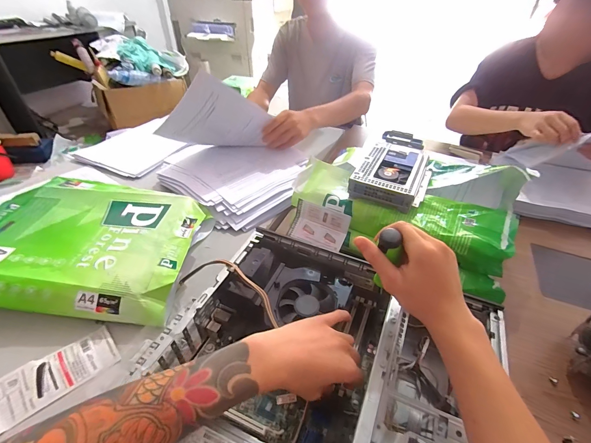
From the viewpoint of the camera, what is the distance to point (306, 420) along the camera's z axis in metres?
0.35

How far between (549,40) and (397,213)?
902 mm

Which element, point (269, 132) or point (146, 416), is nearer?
point (146, 416)

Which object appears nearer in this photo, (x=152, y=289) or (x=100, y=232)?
(x=152, y=289)

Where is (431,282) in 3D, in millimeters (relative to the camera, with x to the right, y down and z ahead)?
(138, 62, 297)

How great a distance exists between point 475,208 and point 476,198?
0.202 feet

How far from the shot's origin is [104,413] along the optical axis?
241 millimetres

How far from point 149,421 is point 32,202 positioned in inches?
21.91

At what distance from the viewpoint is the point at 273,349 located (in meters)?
0.29

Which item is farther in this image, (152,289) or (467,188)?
(467,188)

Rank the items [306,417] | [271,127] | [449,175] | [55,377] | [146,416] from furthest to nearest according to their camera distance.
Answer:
[271,127] → [449,175] → [55,377] → [306,417] → [146,416]

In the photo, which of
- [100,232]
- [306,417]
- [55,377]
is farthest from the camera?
[100,232]

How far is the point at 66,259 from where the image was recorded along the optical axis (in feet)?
1.57

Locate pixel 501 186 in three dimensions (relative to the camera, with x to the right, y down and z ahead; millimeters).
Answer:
(397, -67, 567)

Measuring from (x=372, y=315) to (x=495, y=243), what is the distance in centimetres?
21.9

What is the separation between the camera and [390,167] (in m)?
0.56

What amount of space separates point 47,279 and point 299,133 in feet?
1.93

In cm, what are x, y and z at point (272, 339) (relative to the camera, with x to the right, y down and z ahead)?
(-2.3, 12.0, 30.3)

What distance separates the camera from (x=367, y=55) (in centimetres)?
103.8

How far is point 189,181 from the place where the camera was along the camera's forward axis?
0.75 metres

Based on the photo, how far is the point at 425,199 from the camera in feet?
1.75

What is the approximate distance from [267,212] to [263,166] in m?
0.20

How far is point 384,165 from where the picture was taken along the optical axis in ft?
1.87
